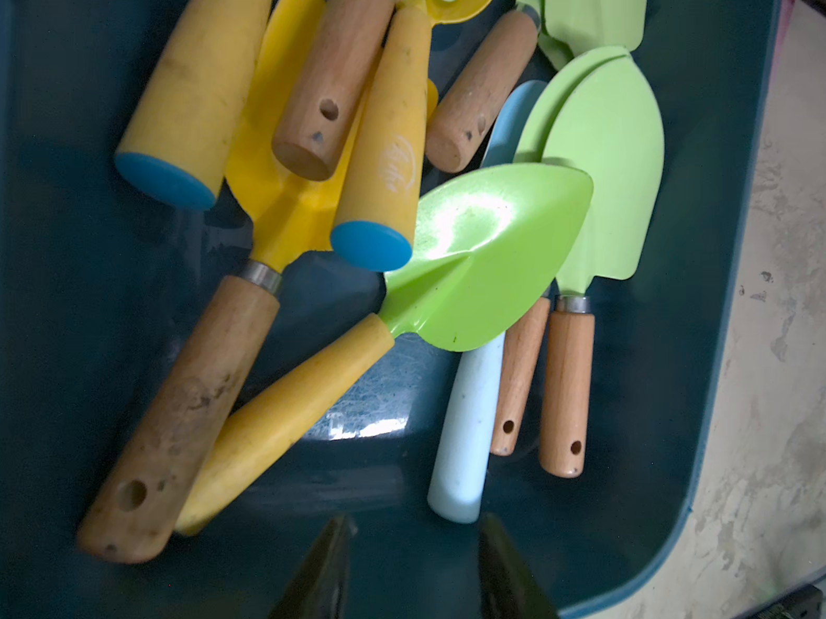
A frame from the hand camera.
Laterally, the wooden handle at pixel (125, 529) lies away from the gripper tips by 3.4 inches left.
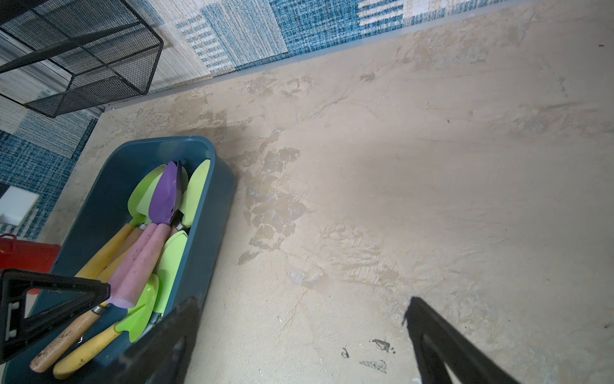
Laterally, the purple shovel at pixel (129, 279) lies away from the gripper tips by 8.4 inches left.
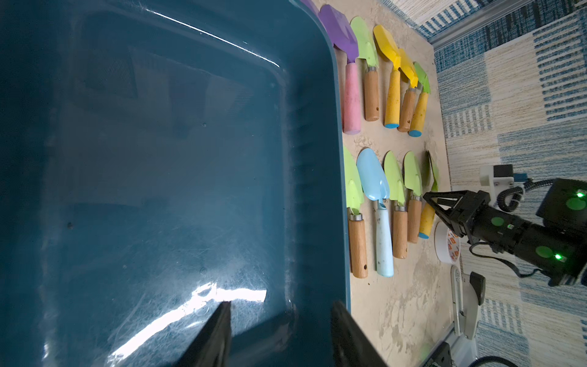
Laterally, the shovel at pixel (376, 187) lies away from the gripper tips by 5.9 inches right.
